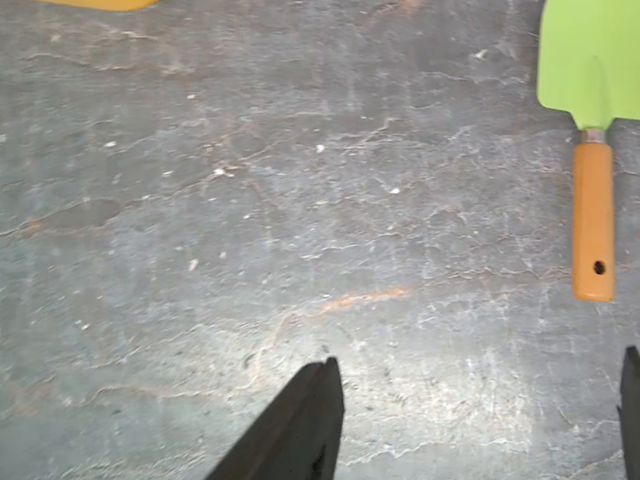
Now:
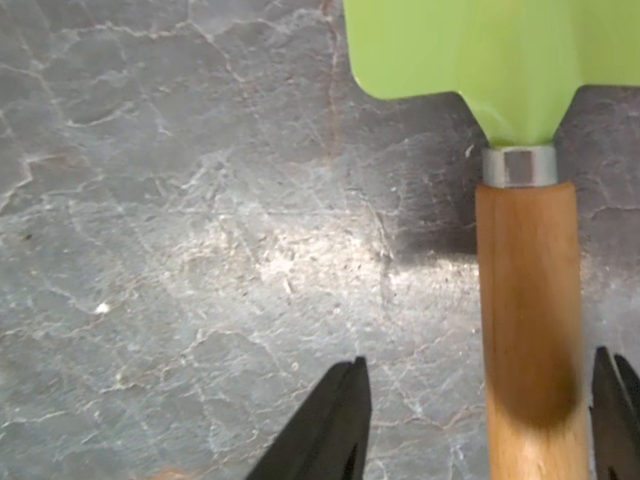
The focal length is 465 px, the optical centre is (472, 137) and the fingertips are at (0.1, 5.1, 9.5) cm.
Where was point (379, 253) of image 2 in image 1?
[525, 179]
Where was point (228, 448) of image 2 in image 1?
[431, 277]
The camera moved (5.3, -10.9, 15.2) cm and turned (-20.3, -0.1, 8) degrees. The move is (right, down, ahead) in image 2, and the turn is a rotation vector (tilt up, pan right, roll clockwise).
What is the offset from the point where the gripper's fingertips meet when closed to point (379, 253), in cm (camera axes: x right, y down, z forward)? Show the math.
Match in image 1: (525, 179)
Lens distortion: small
Without the rotation = (525, 179) rotated by (20.3, 0.1, -8) degrees = (521, 3)
Disparity in y = 3 − 253 = -250 px
Pixels from centre = 3 − 137 = -134 px
Depth = (focal length × move down − pixels from centre × move ahead) / disparity = (465 × (-10.9) − (-134) × 15.2) / (-250) = (-5068.5 − (-2036.8)) / (-250) = -3031.7 / (-250) = 12.1 cm
Right of the camera ≈ -2.4 cm
Down from the camera ≈ 2.8 cm
Offset = (right, down, depth) − fingertips = (-2.4, 2.8, 12.1) − (0.1, 5.1, 9.5) = (-2.5, -2.3, 2.6) cm
Between the fingers? no
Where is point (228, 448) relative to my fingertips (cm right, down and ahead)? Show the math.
Match in image 1: (431, 277)
Lens distortion: small
Without the rotation = (431, 277) rotated by (20.3, 0.1, -8) degrees = (441, 113)
Disparity in y = 113 − 448 = -335 px
Pixels from centre = 113 − 137 = -24 px
Depth = (focal length × move down − pixels from centre × move ahead) / disparity = (465 × (-10.9) − (-24) × 15.2) / (-335) = (-5068.5 − (-364.8)) / (-335) = -4703.7 / (-335) = 14.0 cm
Right of the camera ≈ -7.4 cm
Down from the camera ≈ 8.8 cm
Offset = (right, down, depth) − fingertips = (-7.4, 8.8, 14.0) − (0.1, 5.1, 9.5) = (-7.5, 3.7, 4.5) cm
Between the fingers? no
